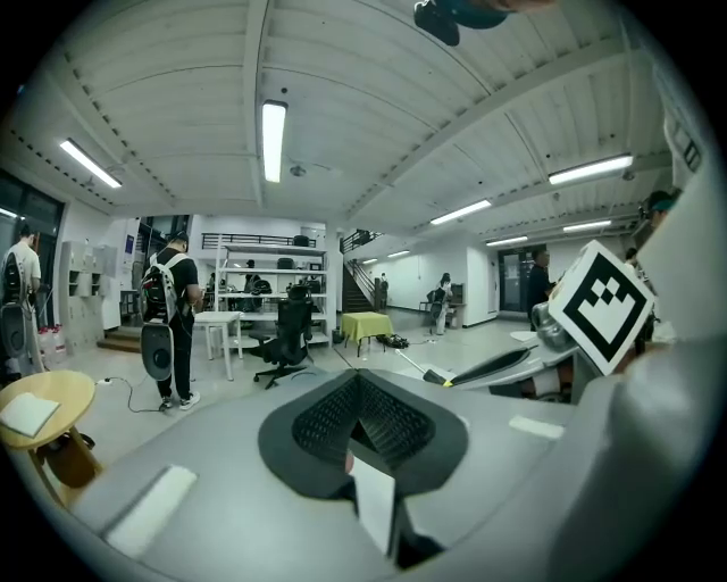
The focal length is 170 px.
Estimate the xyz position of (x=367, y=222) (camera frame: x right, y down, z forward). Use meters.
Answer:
(0.200, -1.618, 4.025)

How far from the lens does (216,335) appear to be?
2.29 meters

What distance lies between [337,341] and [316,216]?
2.71 m

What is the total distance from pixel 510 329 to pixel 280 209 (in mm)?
6874

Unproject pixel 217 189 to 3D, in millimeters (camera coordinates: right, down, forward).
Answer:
(-2532, -1774, 2283)

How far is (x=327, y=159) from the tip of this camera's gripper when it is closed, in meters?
2.68

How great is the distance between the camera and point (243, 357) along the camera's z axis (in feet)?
7.62

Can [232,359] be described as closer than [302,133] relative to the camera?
No

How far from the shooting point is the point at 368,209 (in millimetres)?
3591

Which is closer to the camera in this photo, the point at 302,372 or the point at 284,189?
the point at 302,372

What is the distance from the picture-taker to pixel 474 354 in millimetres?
2695

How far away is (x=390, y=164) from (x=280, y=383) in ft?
8.96

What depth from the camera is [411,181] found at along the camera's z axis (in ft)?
8.13

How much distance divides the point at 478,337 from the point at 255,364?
4.69 metres

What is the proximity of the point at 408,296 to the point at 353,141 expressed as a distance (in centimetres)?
526.8

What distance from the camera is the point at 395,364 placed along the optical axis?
8.032ft

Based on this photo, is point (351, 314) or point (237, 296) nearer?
point (237, 296)

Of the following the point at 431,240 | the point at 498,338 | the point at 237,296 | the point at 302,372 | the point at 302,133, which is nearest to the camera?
the point at 302,372

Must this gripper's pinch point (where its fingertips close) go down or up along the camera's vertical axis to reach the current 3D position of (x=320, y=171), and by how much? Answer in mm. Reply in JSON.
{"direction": "up", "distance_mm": 1766}

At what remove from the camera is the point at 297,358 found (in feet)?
5.40

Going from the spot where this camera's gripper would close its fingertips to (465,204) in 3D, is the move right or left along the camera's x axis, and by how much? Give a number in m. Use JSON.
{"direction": "right", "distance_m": 2.195}

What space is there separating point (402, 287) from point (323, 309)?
371.1 cm

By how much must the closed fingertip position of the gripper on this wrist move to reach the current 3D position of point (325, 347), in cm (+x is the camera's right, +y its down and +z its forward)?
(-64.7, 106.3, 299.9)

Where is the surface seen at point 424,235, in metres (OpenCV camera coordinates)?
(1.953, -1.579, 4.847)

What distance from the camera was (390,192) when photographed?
286.1 centimetres

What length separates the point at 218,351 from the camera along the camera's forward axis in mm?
2276

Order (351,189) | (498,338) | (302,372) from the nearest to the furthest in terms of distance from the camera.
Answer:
(302,372)
(351,189)
(498,338)
